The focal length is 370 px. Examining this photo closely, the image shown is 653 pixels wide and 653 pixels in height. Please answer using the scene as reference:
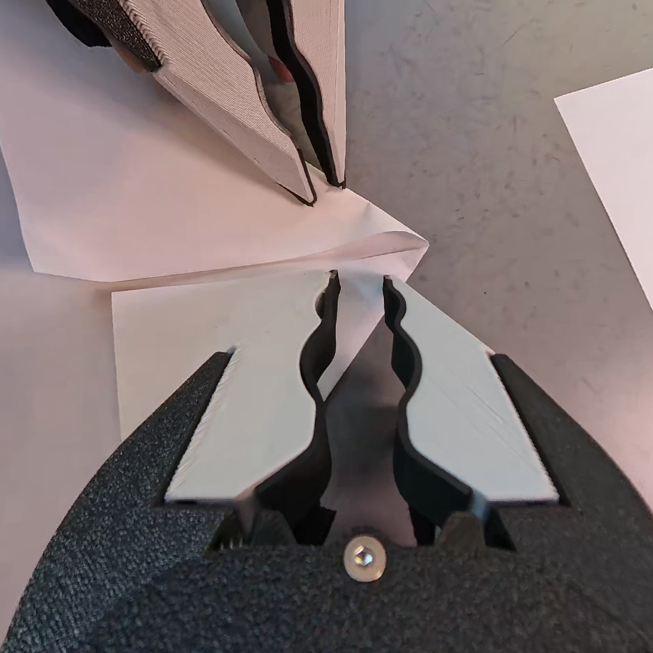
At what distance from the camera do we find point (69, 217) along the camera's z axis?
165mm

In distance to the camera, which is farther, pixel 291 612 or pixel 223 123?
pixel 223 123

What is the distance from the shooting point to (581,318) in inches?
5.78

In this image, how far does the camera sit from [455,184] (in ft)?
0.517

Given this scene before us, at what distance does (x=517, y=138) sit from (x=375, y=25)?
0.279 feet

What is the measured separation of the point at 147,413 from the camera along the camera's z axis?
0.502ft

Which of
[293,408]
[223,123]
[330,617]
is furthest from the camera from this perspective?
[223,123]

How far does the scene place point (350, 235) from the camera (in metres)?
0.157

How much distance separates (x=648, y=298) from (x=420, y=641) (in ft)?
0.559

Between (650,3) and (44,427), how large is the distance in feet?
1.079

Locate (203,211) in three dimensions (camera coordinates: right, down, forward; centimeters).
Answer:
(-5.1, -4.9, 16.2)

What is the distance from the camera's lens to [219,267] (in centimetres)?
15.9

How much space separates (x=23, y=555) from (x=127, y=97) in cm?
18.5

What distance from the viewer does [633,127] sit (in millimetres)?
156

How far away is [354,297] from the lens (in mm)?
154

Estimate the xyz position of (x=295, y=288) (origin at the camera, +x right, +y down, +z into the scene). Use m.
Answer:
(-0.012, -0.016, 0.156)

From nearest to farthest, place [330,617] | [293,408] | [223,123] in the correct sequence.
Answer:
[330,617] < [293,408] < [223,123]

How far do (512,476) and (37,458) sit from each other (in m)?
0.167

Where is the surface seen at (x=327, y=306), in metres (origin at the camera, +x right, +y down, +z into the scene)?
(0.001, -0.007, 0.121)

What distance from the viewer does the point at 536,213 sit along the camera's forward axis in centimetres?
15.4

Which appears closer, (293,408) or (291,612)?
(291,612)

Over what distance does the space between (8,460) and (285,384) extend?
0.132 metres
